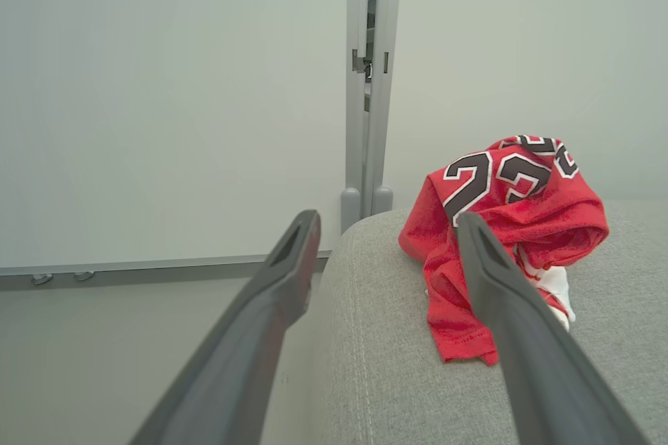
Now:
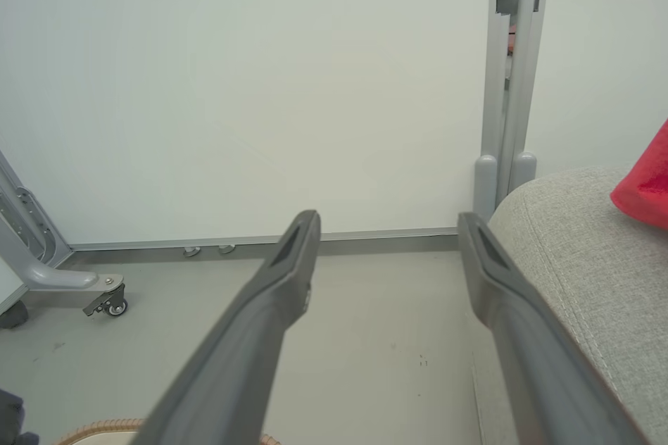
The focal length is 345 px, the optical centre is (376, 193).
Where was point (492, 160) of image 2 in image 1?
[355, 192]
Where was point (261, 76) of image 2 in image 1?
[127, 103]
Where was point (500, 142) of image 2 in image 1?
[362, 178]
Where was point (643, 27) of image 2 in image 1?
[468, 94]
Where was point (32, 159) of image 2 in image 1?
out of view
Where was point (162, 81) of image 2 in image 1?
[13, 99]
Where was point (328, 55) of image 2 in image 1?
[199, 90]
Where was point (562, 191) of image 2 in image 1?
[377, 230]
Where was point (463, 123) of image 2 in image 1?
[329, 160]
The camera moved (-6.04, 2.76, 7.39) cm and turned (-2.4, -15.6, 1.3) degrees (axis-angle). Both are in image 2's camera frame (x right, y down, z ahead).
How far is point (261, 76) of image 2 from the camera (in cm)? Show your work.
In image 1: (127, 103)
Lens distortion: small
With the camera's turn undone = (127, 103) rotated by (2.4, 15.6, -1.3) degrees = (245, 105)
Parallax in y = 105 - 76 = 29 px
Pixels from centre = 105 - 193 = -88 px
Depth = (focal length * move down - pixels from centre * move ahead) / parallax = (345 * 2.76 - (-88) * 7.39) / 29 = (952.2 - (-650.32)) / 29 = 1602.52 / 29 = 55.3 cm
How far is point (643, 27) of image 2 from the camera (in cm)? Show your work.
In image 1: (468, 94)
Lens distortion: too large to triangulate
Estimated depth: about 49.4 cm
